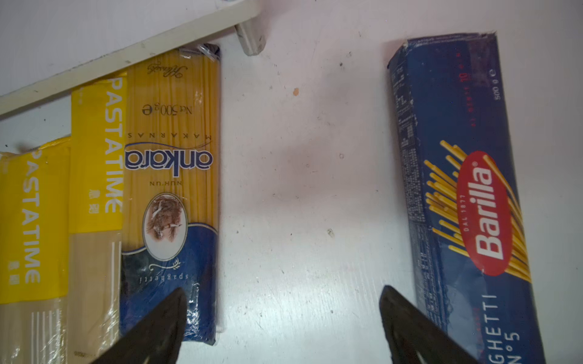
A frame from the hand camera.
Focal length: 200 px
<question>If the right half of the photo were blacked out, could you still see the part of the narrow spaghetti box at (457, 189)?</question>
<answer>No.</answer>
<question>Cutting the print down the middle and keeping only the left piece, would you still have most of the ankara bag at (170, 189)?</question>
<answer>Yes.</answer>
